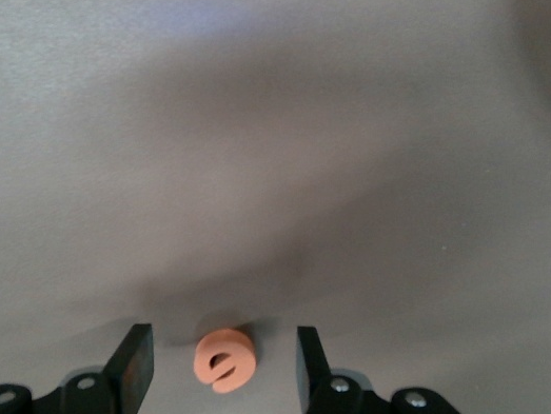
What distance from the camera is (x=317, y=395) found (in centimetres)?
11.2

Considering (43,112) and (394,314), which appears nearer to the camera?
(43,112)

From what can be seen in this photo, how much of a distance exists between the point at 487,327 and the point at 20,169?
0.670 ft

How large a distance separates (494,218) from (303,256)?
3.14 inches

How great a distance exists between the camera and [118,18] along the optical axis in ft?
0.416

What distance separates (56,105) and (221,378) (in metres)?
0.124

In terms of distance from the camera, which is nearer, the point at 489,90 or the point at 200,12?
the point at 200,12

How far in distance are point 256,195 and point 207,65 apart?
1.95 inches

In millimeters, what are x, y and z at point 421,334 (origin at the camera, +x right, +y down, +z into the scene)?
(65, 57, 186)

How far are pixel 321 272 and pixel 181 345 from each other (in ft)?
0.219

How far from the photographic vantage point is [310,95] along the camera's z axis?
0.143m

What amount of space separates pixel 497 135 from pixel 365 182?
0.053 meters

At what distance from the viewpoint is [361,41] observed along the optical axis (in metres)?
0.140

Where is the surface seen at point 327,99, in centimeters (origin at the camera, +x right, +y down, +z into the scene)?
(1.8, -3.8, 14.5)

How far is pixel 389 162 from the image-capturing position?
0.512ft

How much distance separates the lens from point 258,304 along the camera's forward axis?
6.69 inches

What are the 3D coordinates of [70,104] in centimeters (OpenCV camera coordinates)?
(-7.0, -3.5, 13.4)

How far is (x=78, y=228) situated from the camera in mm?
148

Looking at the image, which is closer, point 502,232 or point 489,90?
point 489,90

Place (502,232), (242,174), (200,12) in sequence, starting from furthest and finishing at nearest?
(502,232) → (242,174) → (200,12)

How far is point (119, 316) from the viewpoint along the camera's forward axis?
163mm

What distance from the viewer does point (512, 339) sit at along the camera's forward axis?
0.636 feet

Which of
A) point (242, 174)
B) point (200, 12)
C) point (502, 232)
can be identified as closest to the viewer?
point (200, 12)
